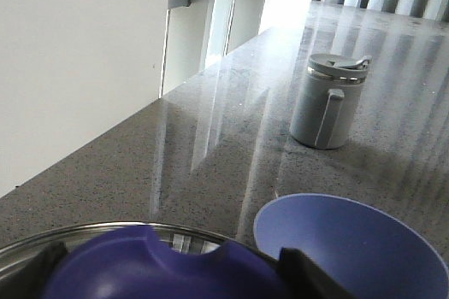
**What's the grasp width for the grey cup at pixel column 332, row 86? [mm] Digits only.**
80

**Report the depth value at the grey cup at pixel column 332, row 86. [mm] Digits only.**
582

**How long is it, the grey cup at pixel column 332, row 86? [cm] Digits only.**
13.5

